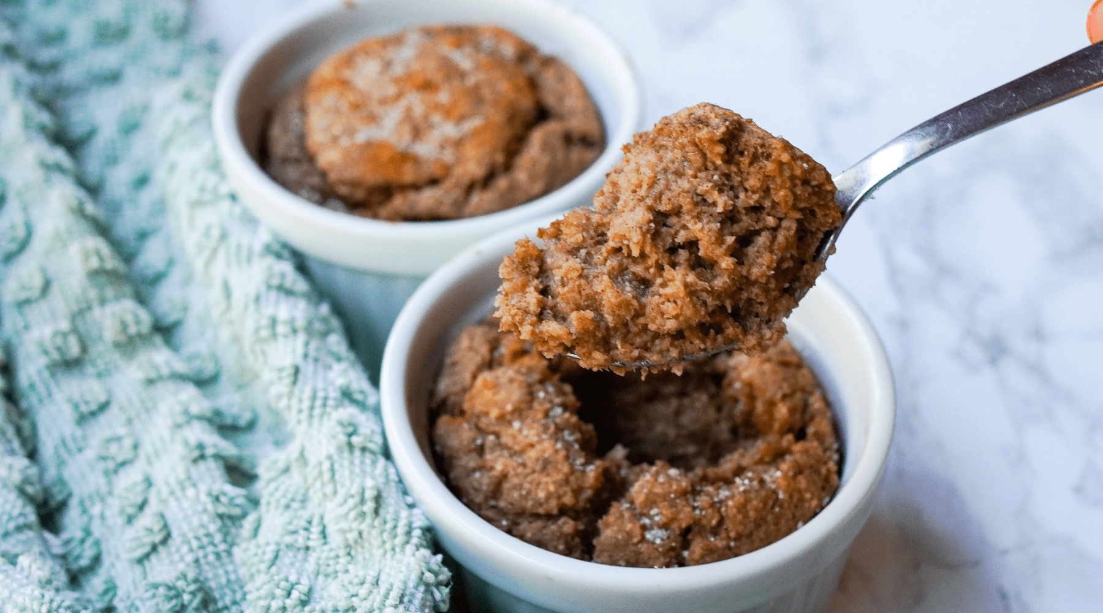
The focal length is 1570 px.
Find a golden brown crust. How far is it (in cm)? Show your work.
Position in the image: (635, 451)
Opposite edges: (434, 431), (837, 471)
Size in pixels = sqrt((837 - 434)**2 + (471 - 431)**2) = 405 px
True size ~ 7.6 cm
Distance = focal length * true size / size in pixels = 1570 * 7.6 / 405 = 29.5 cm
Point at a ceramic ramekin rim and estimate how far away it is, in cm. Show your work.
Position in the image: (592, 570)
Opposite edges: (385, 425), (871, 495)
Size in pixels = sqrt((871 - 385)**2 + (495 - 425)**2) = 491 px
True size ~ 8.7 cm
Distance = focal length * true size / size in pixels = 1570 * 8.7 / 491 = 27.8 cm
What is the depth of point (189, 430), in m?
0.315
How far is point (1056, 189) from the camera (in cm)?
38.4
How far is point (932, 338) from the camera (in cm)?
36.3
